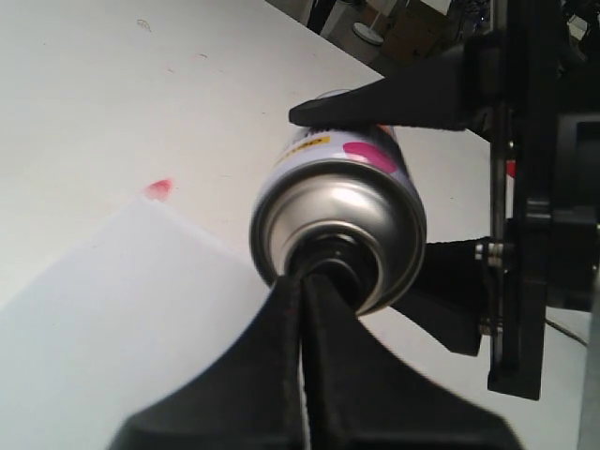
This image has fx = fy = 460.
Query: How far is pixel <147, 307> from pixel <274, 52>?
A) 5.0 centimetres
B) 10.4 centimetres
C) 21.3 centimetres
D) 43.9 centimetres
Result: D)
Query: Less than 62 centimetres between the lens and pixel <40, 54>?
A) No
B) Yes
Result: B)
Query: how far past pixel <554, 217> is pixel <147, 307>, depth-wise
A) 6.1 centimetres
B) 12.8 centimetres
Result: B)
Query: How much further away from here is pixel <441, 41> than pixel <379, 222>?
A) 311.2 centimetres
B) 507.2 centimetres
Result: A)
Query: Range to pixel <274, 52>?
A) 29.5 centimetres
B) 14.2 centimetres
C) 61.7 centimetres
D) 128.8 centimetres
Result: C)
